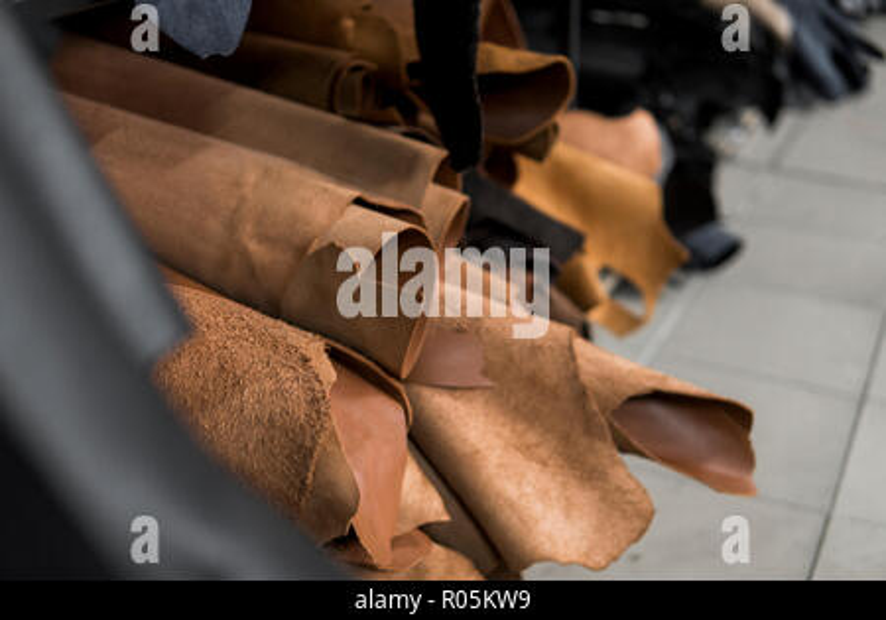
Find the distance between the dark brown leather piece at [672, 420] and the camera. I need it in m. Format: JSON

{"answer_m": 1.97}

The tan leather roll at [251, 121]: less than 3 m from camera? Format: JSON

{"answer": true}

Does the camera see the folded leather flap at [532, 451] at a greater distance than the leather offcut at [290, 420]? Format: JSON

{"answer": true}

